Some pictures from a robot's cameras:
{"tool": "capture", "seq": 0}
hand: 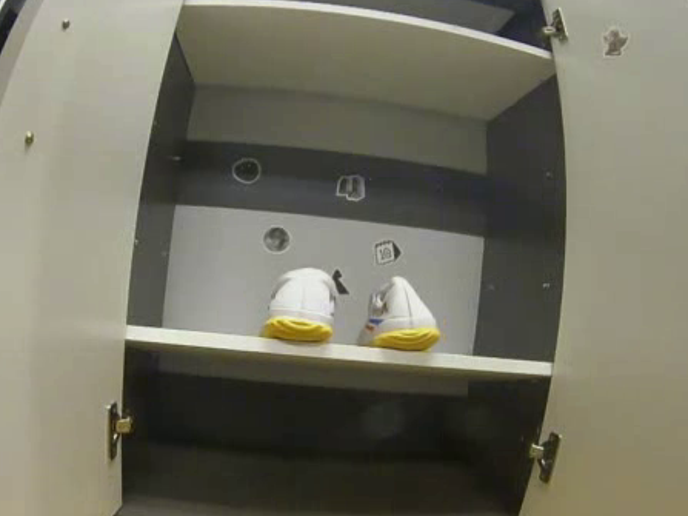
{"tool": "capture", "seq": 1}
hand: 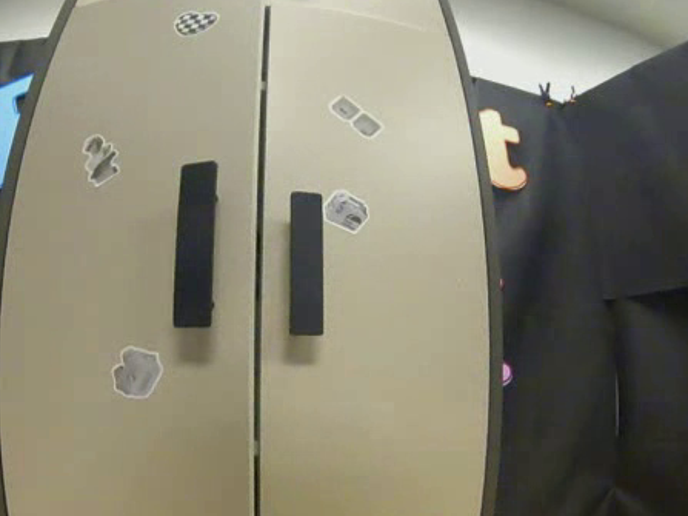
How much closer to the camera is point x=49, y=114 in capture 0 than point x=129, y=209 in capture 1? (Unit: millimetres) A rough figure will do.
142 mm

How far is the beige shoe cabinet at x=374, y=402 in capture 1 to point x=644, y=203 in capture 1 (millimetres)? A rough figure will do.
about 1055 mm

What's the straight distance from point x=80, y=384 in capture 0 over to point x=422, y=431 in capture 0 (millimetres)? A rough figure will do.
about 549 mm

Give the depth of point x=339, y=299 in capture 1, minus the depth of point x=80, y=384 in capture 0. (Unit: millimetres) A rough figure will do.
85 mm

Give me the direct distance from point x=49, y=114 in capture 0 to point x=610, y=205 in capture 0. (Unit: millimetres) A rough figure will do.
about 496 mm

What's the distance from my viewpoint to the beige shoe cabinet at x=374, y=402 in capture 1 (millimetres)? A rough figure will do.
about 428 mm

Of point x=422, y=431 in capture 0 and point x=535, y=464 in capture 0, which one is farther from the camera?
point x=422, y=431 in capture 0

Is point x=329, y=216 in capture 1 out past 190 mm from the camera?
yep

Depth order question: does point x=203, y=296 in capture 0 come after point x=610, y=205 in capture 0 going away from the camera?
yep

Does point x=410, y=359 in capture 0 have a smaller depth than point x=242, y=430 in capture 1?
nope

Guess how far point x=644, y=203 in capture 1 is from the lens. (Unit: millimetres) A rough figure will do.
about 1096 mm

